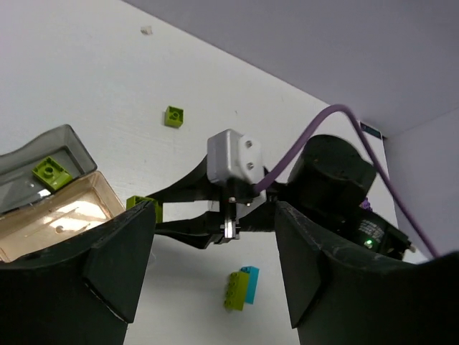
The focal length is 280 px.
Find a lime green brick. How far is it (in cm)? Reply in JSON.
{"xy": [174, 114], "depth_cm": 56.3}
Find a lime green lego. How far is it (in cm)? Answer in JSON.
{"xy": [48, 172], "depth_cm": 42.4}
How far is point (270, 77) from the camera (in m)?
0.770
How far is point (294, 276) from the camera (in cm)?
10.7
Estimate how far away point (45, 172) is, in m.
0.420
